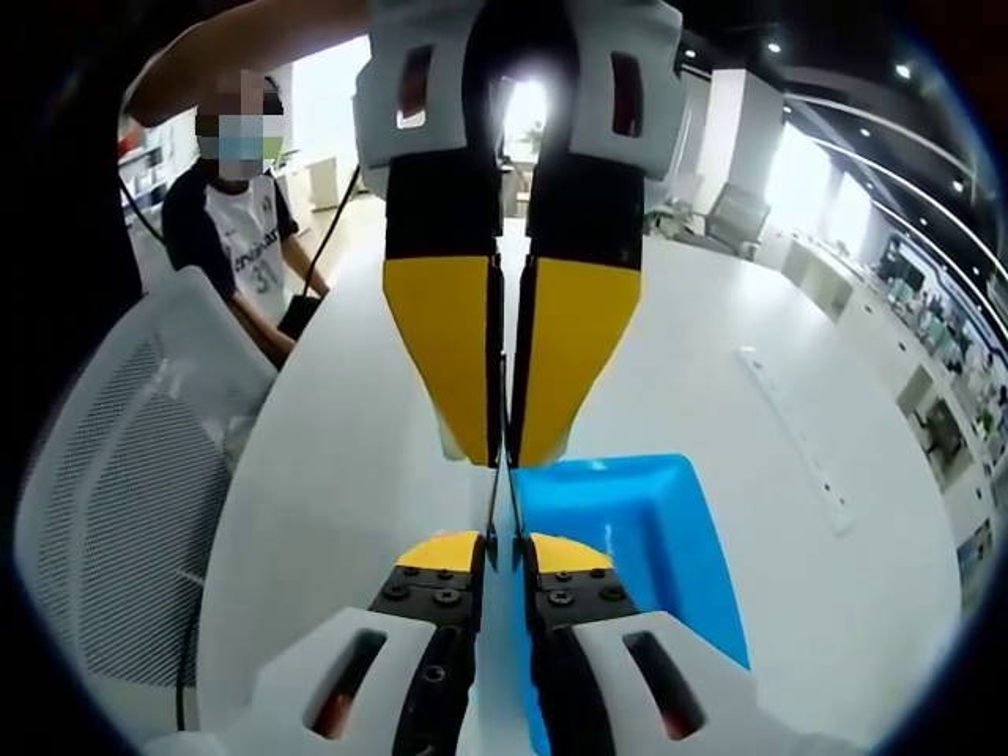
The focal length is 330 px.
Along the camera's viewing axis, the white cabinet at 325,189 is 295 cm out.
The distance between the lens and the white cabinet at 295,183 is 236 cm.
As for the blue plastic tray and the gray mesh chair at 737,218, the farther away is the gray mesh chair.
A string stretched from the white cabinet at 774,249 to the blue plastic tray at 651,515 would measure 315 cm.
